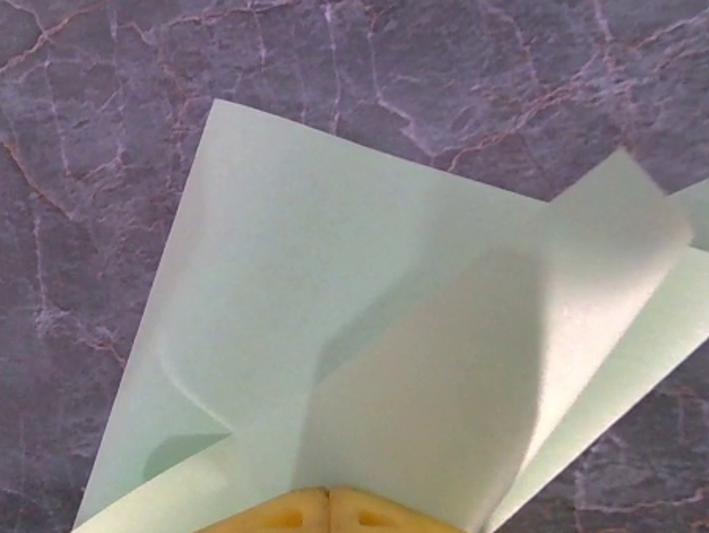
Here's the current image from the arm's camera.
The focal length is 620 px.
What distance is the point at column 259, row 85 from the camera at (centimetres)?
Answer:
10.1 centimetres
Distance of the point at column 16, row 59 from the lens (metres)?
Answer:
0.119 metres
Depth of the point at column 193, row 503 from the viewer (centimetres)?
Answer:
10.0 centimetres
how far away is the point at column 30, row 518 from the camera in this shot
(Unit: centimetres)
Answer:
11.4 centimetres
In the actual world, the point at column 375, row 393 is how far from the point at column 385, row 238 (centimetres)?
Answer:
2.3 centimetres
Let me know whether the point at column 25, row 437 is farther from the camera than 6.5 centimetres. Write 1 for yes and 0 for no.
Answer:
1
